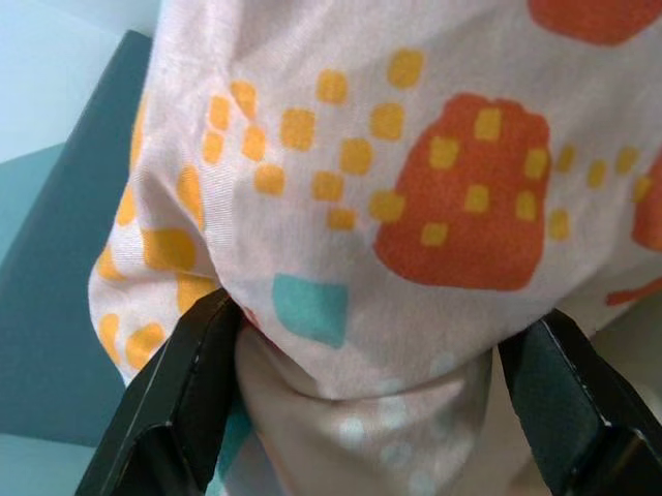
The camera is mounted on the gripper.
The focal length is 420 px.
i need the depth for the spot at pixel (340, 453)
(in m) 0.086
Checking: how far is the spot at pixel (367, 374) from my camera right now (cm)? 7.8
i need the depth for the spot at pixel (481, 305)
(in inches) 2.9
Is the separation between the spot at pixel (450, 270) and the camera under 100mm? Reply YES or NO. YES
